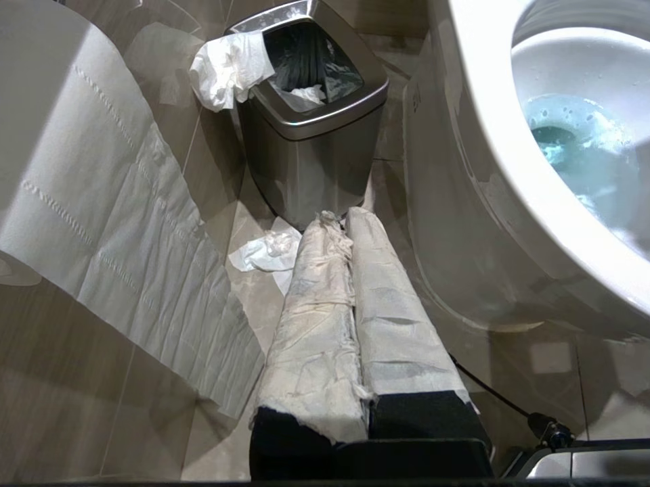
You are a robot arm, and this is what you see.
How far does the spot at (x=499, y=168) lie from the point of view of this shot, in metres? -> 0.402 metres
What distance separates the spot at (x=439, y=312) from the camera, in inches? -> 31.8 inches
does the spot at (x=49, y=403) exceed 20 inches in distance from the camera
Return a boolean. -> false
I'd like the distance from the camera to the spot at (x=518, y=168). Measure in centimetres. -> 39.8 centimetres
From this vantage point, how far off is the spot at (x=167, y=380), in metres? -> 0.555 metres
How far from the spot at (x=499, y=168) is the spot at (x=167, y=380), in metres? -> 0.458 metres
